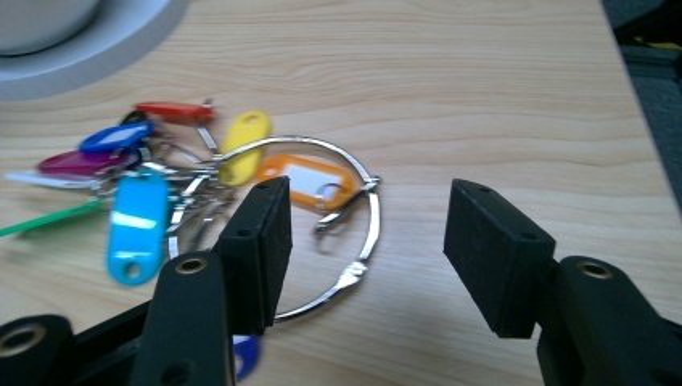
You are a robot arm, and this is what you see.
1. the depth at point (84, 180)?
I'd say 16.6 centimeters.
2. How much distance lies between point (84, 180) and point (570, 261), point to point?
Looks like 19.5 centimeters.
3. So how far away from us is point (570, 261) in this picture?
Looks like 6.9 centimeters.
4. Can you tell how much farther the camera is from point (417, 118) than from point (526, 237)?
Roughly 10.5 centimeters farther from the camera.
5. Distance from camera to point (423, 364): does it exceed 8 centimeters?
Yep
